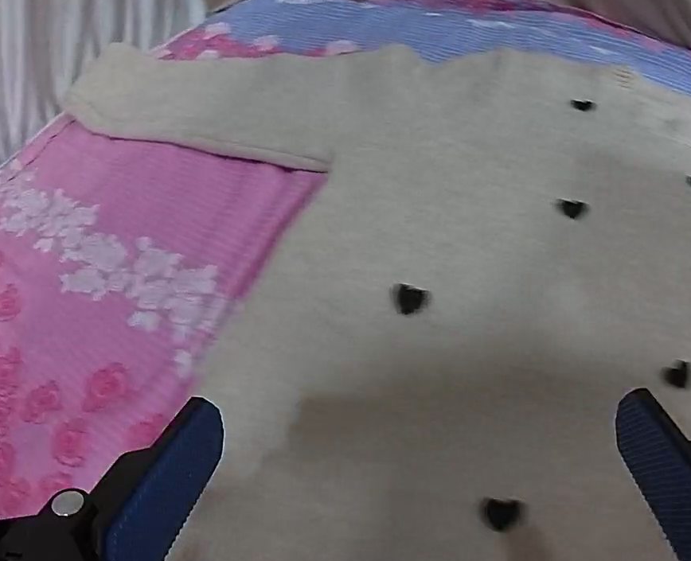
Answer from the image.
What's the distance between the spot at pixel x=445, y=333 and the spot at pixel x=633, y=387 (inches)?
I get 4.3 in.
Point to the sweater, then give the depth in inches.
x=497, y=311, 10.4 in
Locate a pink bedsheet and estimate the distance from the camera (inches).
x=60, y=311, 12.4 in
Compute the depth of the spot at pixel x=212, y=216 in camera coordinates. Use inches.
About 13.7 in from the camera.
